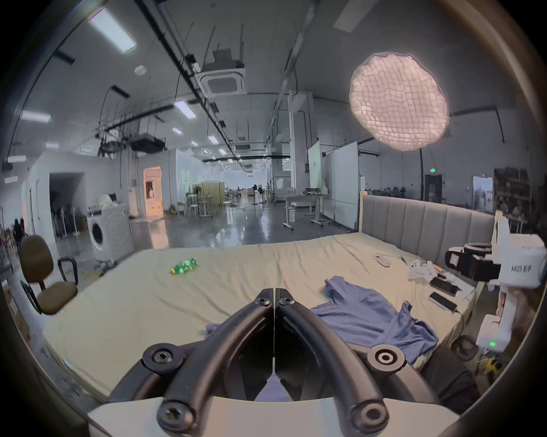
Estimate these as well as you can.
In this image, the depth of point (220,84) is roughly 257.5 cm.
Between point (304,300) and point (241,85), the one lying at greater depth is point (241,85).
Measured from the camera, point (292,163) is 636.4 cm away.
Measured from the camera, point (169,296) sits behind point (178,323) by 13.8 cm.
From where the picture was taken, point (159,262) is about 89.2 cm away.
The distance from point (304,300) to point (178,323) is 47.6 cm.
